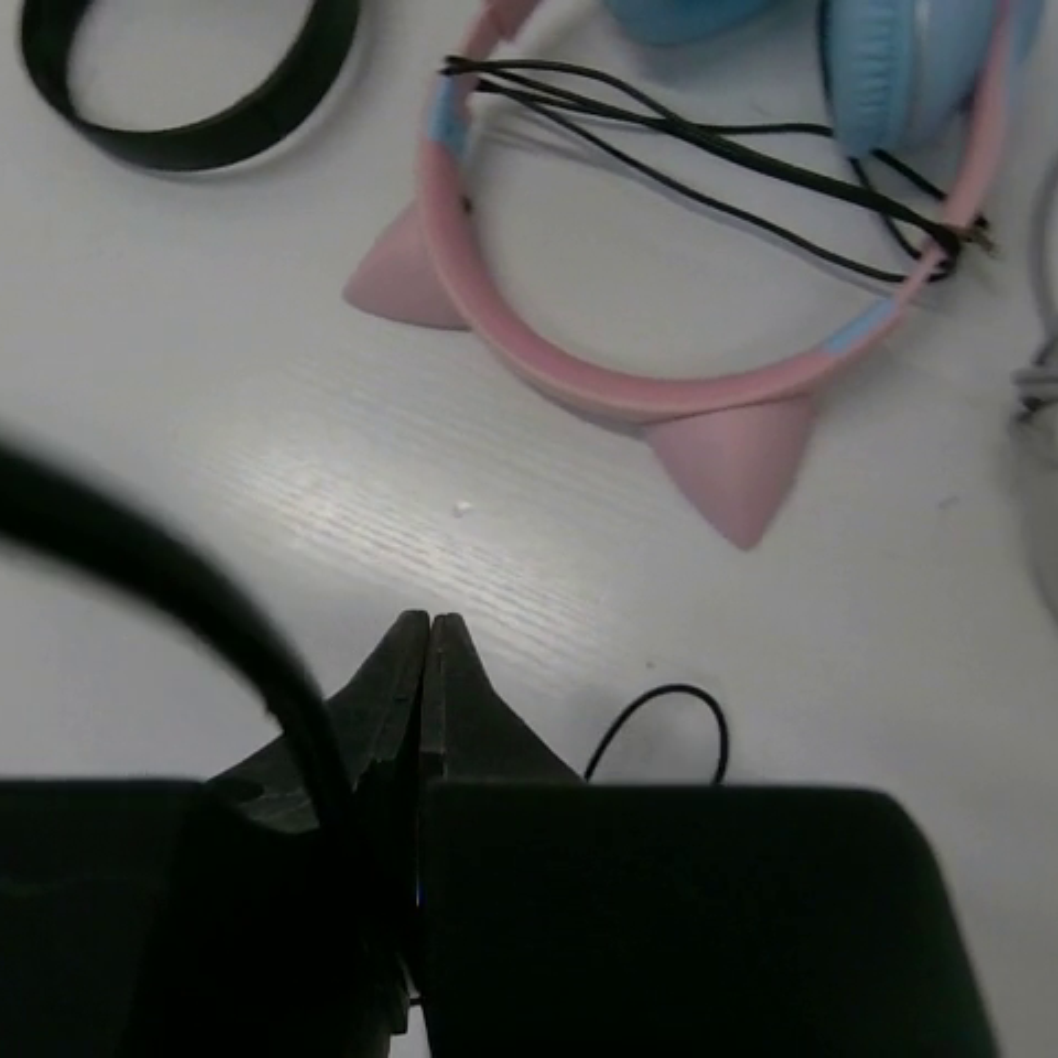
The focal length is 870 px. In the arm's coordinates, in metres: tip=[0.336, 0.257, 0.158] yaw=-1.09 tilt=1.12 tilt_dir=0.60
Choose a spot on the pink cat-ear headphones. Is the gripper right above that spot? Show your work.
Pink cat-ear headphones: pixel (902, 60)
Spot straight below the gripper: (554, 680)
Error right in the picture: about 0.108 m
Error up in the picture: about 0.161 m
Picture right, in the arm's axes = (cos(yaw), sin(yaw)) = (cos(-1.09), sin(-1.09)) = (0.462, -0.887)
Picture up, in the arm's axes = (-sin(yaw), cos(yaw)) = (0.887, 0.462)
Move = error right * picture right + error up * picture up = 0.108 * (0.462, -0.887) + 0.161 * (0.887, 0.462) = (0.193, -0.021) m
Target = tip + move = (0.336, 0.257) + (0.193, -0.021) = (0.529, 0.236) m
Distance to move = sqrt(0.193^2 + (-0.021)^2) = 0.194 m
Lined up (within 0.02 m)? 0.194 >= 0.02, so no
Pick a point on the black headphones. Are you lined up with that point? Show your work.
Black headphones: pixel (217, 142)
Spot straight below the gripper: (554, 680)
Error right in the picture: about -0.120 m
Error up in the picture: about 0.199 m
Picture right, in the arm's axes = (cos(yaw), sin(yaw)) = (cos(-1.09), sin(-1.09)) = (0.462, -0.887)
Picture up, in the arm's axes = (-sin(yaw), cos(yaw)) = (0.887, 0.462)
Move = error right * picture right + error up * picture up = -0.120 * (0.462, -0.887) + 0.199 * (0.887, 0.462) = (0.121, 0.198) m
Target = tip + move = (0.336, 0.257) + (0.121, 0.198) = (0.457, 0.455) m
Distance to move = sqrt(0.121^2 + 0.198^2) = 0.232 m
Lined up (within 0.02 m)? 0.232 >= 0.02, so no
